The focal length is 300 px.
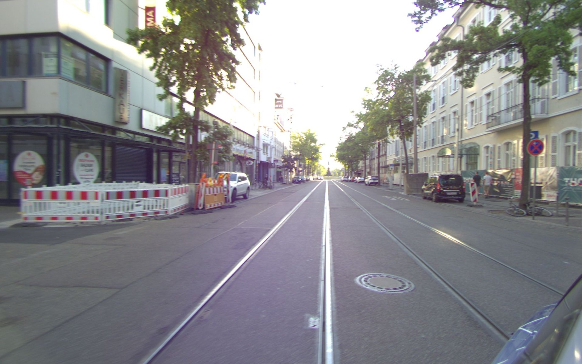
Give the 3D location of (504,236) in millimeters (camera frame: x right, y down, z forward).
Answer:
(5428, 1398, 7526)

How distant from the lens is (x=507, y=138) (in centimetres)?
2127

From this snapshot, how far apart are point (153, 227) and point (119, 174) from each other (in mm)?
8922

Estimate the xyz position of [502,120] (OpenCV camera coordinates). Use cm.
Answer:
(1551, -400, 2164)

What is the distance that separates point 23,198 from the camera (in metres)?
8.86

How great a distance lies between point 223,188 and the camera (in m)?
14.6

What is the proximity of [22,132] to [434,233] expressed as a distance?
14296mm

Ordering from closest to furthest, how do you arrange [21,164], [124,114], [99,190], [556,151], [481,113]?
1. [99,190]
2. [21,164]
3. [124,114]
4. [556,151]
5. [481,113]

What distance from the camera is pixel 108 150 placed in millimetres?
15128

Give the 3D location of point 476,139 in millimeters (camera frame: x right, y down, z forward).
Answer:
(16191, -3224, 25792)

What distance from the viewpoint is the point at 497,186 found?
2099 centimetres

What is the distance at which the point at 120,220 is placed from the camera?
1144 cm

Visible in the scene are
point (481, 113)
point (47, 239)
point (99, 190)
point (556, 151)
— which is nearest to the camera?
point (47, 239)

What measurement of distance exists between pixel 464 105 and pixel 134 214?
29.0 meters

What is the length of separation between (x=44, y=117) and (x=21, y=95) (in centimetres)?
130

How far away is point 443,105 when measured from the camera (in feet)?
108

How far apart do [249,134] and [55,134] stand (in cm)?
2862

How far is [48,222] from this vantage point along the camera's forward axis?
9323 mm

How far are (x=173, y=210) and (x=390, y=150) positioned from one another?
55.8 meters

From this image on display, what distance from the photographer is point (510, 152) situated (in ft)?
70.1

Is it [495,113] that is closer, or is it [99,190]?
[99,190]

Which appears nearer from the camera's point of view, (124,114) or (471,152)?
(124,114)

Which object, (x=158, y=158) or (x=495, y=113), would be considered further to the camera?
(x=495, y=113)
